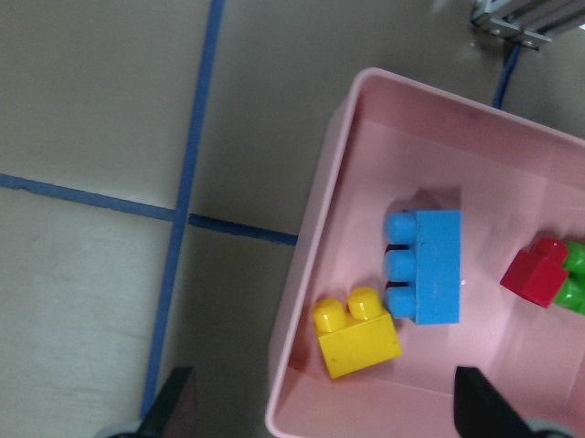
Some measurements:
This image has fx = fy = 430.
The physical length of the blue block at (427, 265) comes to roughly 9.4 centimetres.
